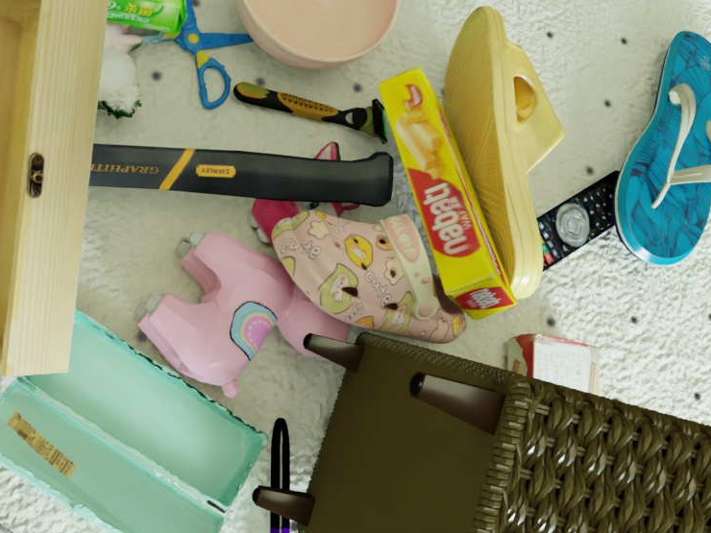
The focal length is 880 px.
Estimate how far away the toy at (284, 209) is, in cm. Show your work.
Edge pixels: (264, 243), (357, 204)
True size across the view ~ 8.6 cm
Apparent size = sqrt((357 - 264)**2 + (243 - 204)**2) = 101 px
Depth = focal length * true size / apparent size = 880 * 8.6 / 101 = 74.9 cm
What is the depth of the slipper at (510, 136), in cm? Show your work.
Edge pixels: (456, 36), (543, 268)
True size across the view ~ 22.4 cm
Apparent size = sqrt((543 - 456)**2 + (268 - 36)**2) = 248 px
Depth = focal length * true size / apparent size = 880 * 22.4 / 248 = 79.5 cm
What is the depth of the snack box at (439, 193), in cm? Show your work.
Edge pixels: (397, 74), (487, 316)
True size across the view ~ 21.5 cm
Apparent size = sqrt((487 - 397)**2 + (316 - 74)**2) = 258 px
Depth = focal length * true size / apparent size = 880 * 21.5 / 258 = 73.3 cm
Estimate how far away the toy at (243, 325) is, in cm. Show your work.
Edge pixels: (184, 239), (315, 356)
True size across the view ~ 13.6 cm
Apparent size = sqrt((315 - 184)**2 + (356 - 239)**2) = 176 px
Depth = focal length * true size / apparent size = 880 * 13.6 / 176 = 68.0 cm
